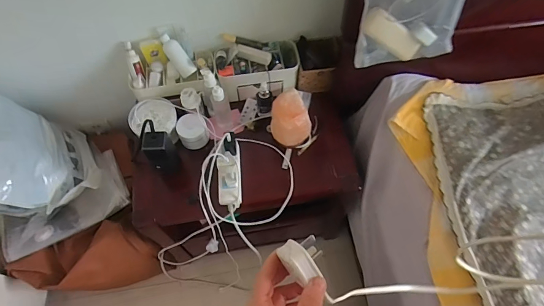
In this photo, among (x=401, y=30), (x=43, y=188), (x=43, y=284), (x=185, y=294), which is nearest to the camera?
(x=401, y=30)

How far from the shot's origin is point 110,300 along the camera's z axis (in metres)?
1.28

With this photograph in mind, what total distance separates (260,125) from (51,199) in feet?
1.98

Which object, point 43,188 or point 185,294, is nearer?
point 43,188

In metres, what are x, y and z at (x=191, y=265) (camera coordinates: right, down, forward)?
(-0.317, 0.440, 1.338)

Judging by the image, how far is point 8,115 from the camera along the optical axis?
0.88 metres

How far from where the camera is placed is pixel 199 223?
1042mm

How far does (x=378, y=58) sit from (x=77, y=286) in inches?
41.61

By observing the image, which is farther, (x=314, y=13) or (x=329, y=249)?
(x=329, y=249)

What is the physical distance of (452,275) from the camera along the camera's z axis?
30.60 inches

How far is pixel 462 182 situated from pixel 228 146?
0.58 m

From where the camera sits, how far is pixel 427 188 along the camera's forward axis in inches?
33.75

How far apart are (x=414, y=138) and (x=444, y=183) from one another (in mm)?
134

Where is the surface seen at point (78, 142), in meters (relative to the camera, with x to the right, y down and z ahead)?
(-0.633, -0.033, 1.116)

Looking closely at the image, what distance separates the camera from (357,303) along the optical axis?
3.662 ft

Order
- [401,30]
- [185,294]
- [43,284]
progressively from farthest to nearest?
[185,294] > [43,284] > [401,30]

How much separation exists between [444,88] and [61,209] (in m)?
1.18

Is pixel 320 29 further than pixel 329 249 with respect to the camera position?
No

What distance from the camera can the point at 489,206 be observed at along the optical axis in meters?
0.80

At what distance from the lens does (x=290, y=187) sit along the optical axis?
888mm

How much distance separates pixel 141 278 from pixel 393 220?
81.6cm

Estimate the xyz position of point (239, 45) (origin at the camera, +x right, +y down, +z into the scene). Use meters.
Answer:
(-0.090, -0.294, 0.929)

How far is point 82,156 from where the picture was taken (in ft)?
3.55
